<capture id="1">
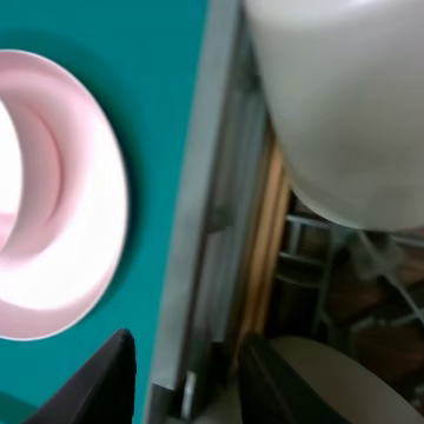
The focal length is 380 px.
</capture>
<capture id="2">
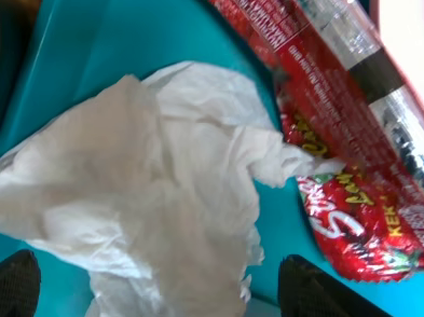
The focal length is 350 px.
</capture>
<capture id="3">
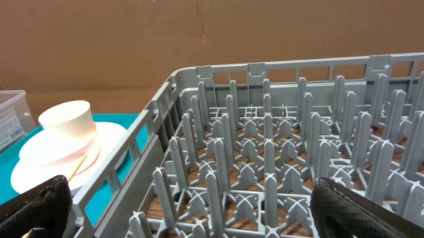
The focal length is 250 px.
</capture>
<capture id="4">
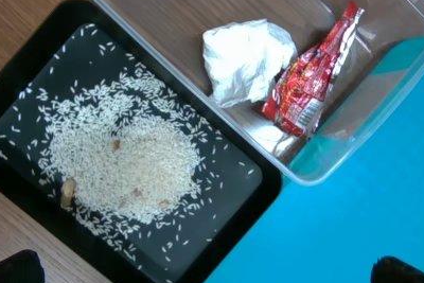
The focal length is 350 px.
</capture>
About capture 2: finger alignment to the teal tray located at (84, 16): 2.4 cm to the left, then 6.0 cm up.
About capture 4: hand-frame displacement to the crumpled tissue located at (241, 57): 3.0 cm to the right, then 0.8 cm up, then 25.2 cm forward.
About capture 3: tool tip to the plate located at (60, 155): 32.9 cm.
